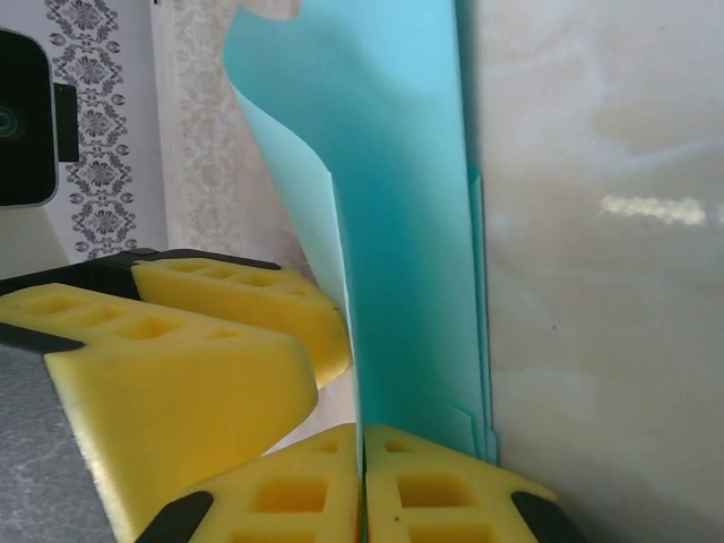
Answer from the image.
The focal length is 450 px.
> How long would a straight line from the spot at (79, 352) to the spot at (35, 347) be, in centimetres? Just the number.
0.6
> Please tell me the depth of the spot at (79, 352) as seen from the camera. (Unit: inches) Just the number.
2.5
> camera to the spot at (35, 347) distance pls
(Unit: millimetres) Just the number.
63
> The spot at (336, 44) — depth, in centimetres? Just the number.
9.8
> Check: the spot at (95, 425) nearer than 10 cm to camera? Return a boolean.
true
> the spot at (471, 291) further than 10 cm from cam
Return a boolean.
false
